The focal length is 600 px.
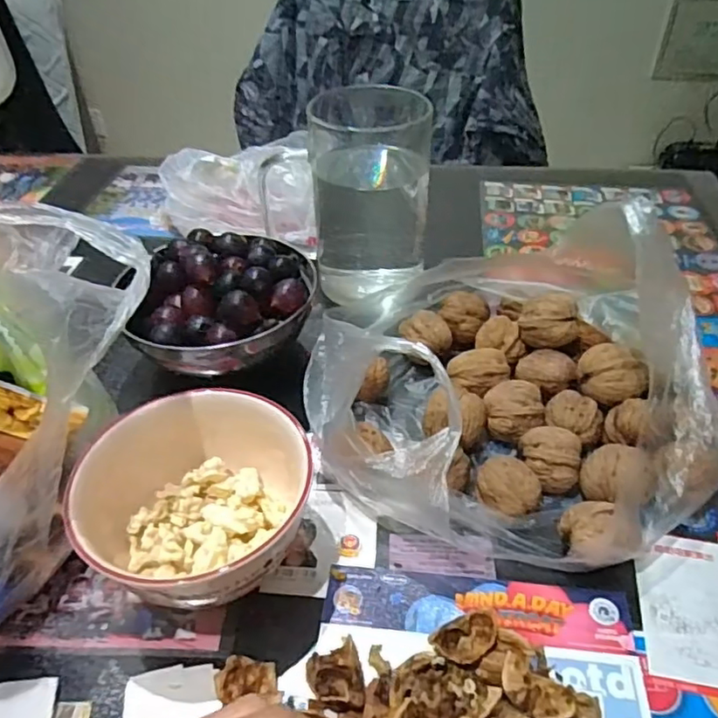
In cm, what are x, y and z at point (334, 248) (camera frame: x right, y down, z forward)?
(-1.9, -8.7, 47.5)

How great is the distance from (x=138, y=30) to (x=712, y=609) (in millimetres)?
1992

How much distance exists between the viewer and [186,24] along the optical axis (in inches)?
70.95

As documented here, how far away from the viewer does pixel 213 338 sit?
386 millimetres

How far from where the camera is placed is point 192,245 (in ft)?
1.441

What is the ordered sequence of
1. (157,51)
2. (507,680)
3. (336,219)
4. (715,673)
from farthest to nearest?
(157,51)
(336,219)
(715,673)
(507,680)

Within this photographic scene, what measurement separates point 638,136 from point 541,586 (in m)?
2.056

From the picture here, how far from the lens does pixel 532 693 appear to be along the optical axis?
246mm

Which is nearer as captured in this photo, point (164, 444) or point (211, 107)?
point (164, 444)

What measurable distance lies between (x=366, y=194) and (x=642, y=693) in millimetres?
347

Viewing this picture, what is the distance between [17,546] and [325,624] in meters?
0.147

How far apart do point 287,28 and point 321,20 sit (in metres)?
0.070

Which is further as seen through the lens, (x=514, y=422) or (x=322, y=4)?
(x=322, y=4)

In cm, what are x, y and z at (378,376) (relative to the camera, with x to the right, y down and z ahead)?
(1.3, 1.1, 39.3)

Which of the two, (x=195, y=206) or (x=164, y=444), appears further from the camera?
(x=195, y=206)

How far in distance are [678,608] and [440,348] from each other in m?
0.211

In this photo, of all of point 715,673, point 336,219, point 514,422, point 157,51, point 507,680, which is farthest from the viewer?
point 157,51

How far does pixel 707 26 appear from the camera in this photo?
67.12 inches

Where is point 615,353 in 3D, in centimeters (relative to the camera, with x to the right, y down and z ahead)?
(16.1, -0.4, 37.4)

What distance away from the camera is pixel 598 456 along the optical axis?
339 millimetres

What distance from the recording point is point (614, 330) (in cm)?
40.0

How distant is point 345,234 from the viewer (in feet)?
1.530

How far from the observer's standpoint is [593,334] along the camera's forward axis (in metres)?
0.403
